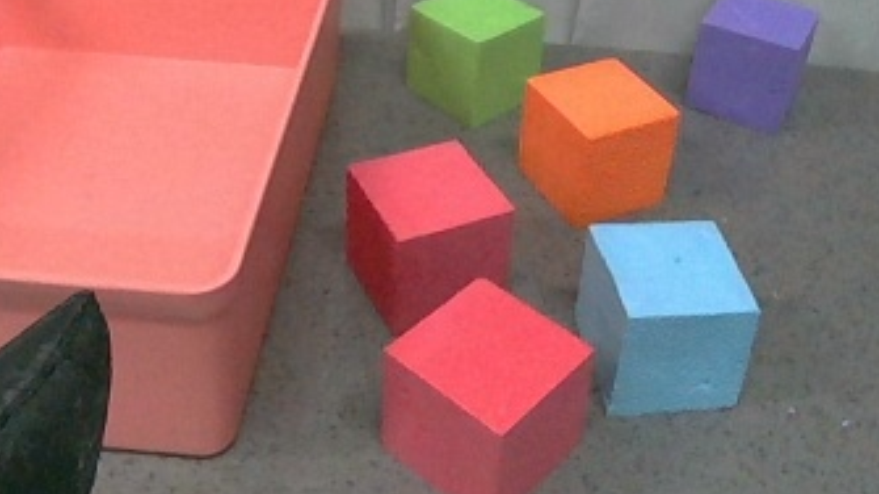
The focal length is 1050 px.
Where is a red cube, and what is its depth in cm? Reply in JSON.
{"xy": [486, 377], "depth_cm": 39.6}
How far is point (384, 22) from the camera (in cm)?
74.7
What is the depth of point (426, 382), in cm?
39.5
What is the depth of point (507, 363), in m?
0.402
